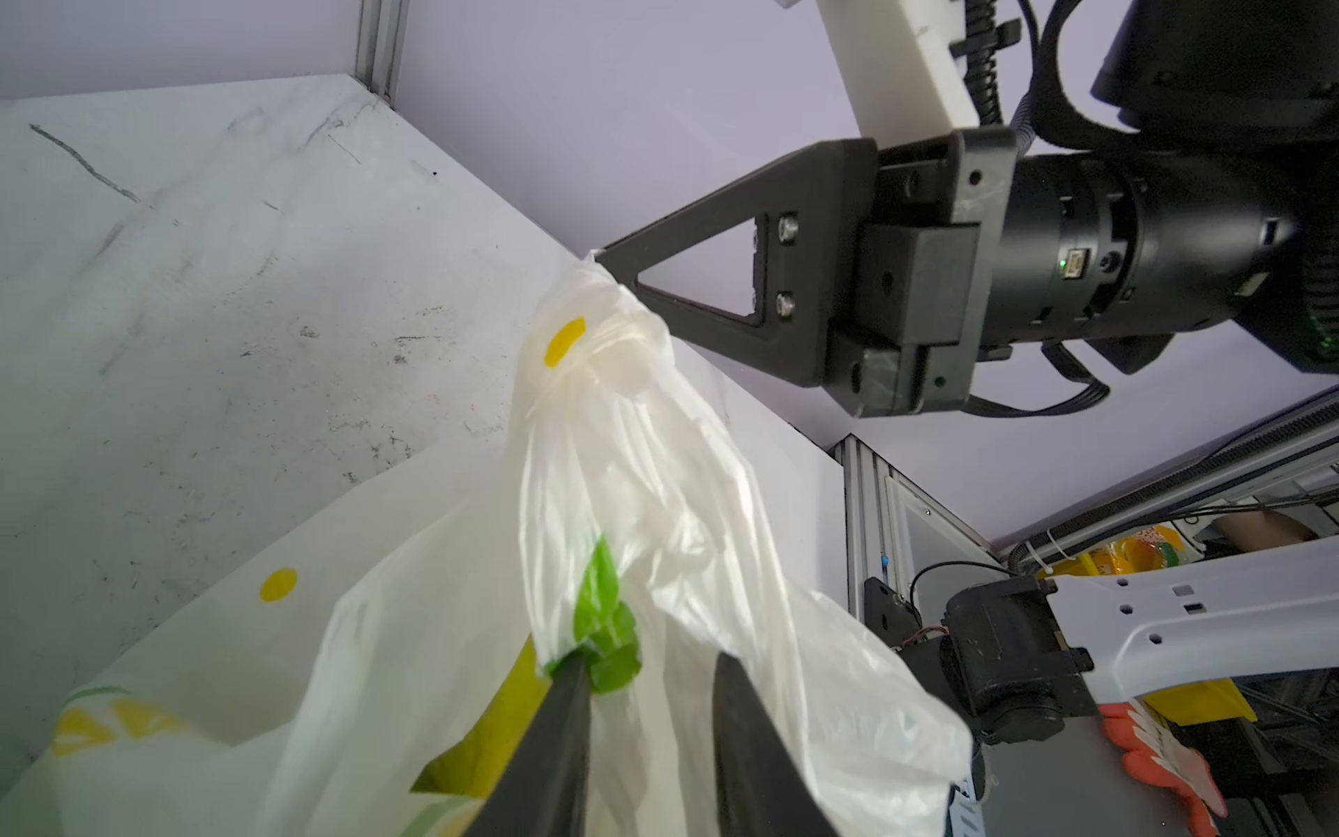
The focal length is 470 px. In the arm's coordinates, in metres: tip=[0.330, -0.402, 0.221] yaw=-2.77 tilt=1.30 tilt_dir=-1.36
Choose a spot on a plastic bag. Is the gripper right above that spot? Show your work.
Plastic bag: pixel (607, 547)
Going straight down, the gripper lands at: (653, 684)
Error right in the picture ≈ -0.018 m
Error up in the picture ≈ 0.017 m
Picture right, in the arm's axes = (cos(yaw), sin(yaw)) = (cos(-2.77), sin(-2.77)) = (-0.932, -0.363)
Picture up, in the arm's axes = (-sin(yaw), cos(yaw)) = (0.363, -0.932)
Move = error right * picture right + error up * picture up = -0.018 * (-0.932, -0.363) + 0.017 * (0.363, -0.932) = (0.023, -0.009) m
New position = tip + move = (0.330, -0.402) + (0.023, -0.009) = (0.353, -0.411) m
Distance to move = sqrt(0.023^2 + (-0.009)^2) = 0.025 m
Lined up (within 0.02 m)? 0.025 >= 0.02, so no
